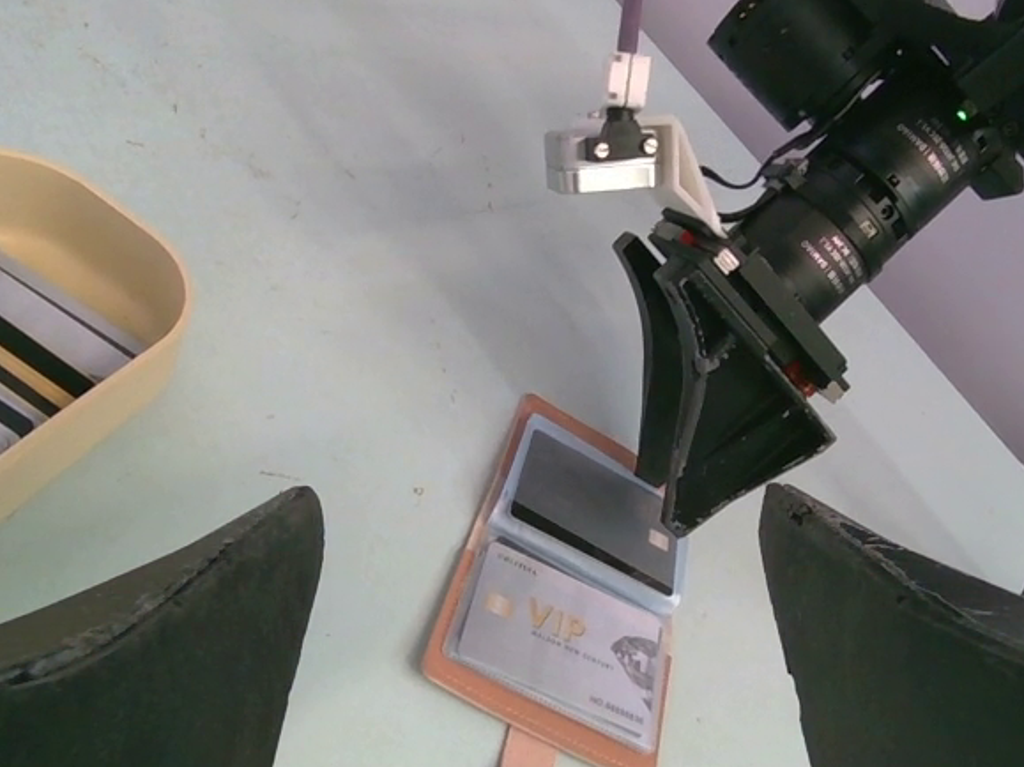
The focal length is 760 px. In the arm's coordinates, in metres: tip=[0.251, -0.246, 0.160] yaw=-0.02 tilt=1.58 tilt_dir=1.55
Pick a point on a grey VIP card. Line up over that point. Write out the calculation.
Grey VIP card: at (557, 638)
Where the gripper would land: (320, 727)
Error right in the picture ≈ 0.086 m
Error up in the picture ≈ 0.046 m
Picture right, in the arm's axes = (cos(yaw), sin(yaw)) = (cos(-0.02), sin(-0.02)) = (1.000, -0.020)
Picture up, in the arm's axes = (-sin(yaw), cos(yaw)) = (0.020, 1.000)
Move = error right × picture right + error up × picture up = 0.086 × (1.000, -0.020) + 0.046 × (0.020, 1.000) = (0.087, 0.044) m
New position = tip + move = (0.251, -0.246) + (0.087, 0.044) = (0.338, -0.202) m
Distance to move = √(0.087² + 0.044²) = 0.097 m
Lined up before moving (within 0.02 m)? 0.097 ≥ 0.02, so no
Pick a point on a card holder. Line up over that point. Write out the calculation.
Card holder: at (499, 697)
Where the gripper would land: (320, 727)
Error right in the picture ≈ 0.062 m
Error up in the picture ≈ 0.019 m
Picture right, in the arm's axes = (cos(yaw), sin(yaw)) = (cos(-0.02), sin(-0.02)) = (1.000, -0.020)
Picture up, in the arm's axes = (-sin(yaw), cos(yaw)) = (0.020, 1.000)
Move = error right × picture right + error up × picture up = 0.062 × (1.000, -0.020) + 0.019 × (0.020, 1.000) = (0.062, 0.018) m
New position = tip + move = (0.251, -0.246) + (0.062, 0.018) = (0.313, -0.228) m
Distance to move = √(0.062² + 0.018²) = 0.065 m
Lined up before moving (within 0.02 m)? 0.065 ≥ 0.02, so no
